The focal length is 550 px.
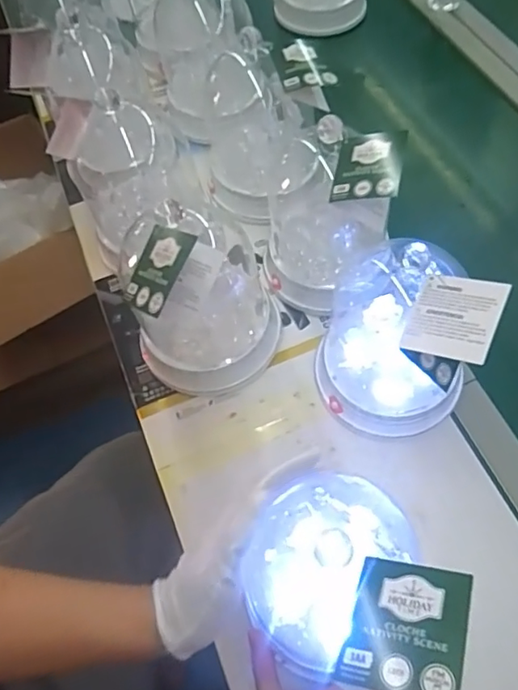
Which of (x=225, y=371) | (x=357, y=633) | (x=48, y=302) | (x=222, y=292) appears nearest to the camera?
(x=357, y=633)

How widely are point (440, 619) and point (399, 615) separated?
0.02m

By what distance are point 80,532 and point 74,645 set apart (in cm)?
24.0

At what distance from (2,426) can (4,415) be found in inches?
0.98

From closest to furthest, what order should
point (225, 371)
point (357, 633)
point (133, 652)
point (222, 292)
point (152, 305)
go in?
point (357, 633) < point (133, 652) < point (152, 305) < point (222, 292) < point (225, 371)

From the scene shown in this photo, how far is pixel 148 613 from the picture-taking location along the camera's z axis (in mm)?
388

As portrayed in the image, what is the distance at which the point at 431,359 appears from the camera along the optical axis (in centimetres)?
41.2

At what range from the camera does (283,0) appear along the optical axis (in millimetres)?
896

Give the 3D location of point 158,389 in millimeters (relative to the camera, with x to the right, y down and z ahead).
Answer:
(-106, 46, 610)

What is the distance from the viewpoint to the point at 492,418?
0.57 metres

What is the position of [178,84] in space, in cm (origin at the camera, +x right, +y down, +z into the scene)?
(-11.4, -37.5, 79.5)

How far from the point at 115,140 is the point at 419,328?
1.553 ft

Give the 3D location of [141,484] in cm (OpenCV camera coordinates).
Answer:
(-13.3, 15.8, 65.5)

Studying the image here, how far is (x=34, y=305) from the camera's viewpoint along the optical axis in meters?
0.99

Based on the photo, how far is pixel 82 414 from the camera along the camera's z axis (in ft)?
4.42

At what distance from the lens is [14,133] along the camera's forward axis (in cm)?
119.7

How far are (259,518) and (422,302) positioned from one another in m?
0.19

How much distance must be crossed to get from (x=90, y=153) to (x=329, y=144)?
13.62 inches

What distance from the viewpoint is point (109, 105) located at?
538 mm

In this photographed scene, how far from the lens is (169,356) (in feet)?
1.92

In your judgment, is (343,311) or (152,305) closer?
(152,305)

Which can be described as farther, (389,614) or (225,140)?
(225,140)

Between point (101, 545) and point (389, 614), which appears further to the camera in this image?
point (101, 545)
